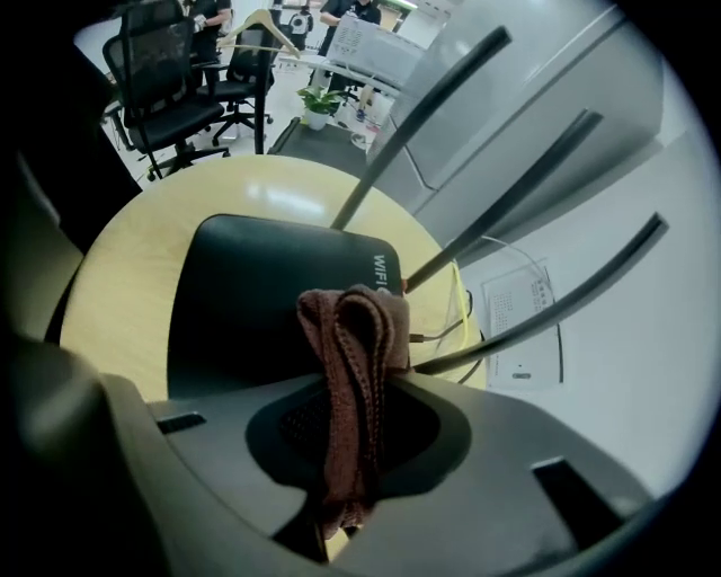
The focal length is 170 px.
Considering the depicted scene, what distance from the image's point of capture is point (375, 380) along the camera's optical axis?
8.1 centimetres

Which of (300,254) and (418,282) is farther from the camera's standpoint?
(418,282)

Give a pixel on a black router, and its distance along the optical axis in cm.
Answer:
[264,298], 11.5 cm

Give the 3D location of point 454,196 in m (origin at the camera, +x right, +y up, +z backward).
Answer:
(0.265, 0.250, -0.413)

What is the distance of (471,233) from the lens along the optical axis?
10.1cm

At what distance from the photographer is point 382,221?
0.766 ft

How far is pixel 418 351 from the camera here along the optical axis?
7.33 inches

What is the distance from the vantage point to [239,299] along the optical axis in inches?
4.13

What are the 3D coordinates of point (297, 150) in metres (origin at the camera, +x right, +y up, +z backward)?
(-0.241, 0.511, -0.522)

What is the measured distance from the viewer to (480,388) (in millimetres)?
207

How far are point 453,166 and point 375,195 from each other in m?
0.24

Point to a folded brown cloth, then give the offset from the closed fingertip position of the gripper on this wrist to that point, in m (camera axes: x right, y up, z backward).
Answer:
[352, 383], offset (0.002, 0.001, 0.025)

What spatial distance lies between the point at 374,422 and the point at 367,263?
11.4 cm

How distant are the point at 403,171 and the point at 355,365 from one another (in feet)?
1.77

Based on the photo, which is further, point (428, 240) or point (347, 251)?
point (428, 240)

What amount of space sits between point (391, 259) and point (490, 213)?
89 mm

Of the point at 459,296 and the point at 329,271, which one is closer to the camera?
the point at 329,271

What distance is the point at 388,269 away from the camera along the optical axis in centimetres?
14.9

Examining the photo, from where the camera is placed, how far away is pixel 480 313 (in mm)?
476
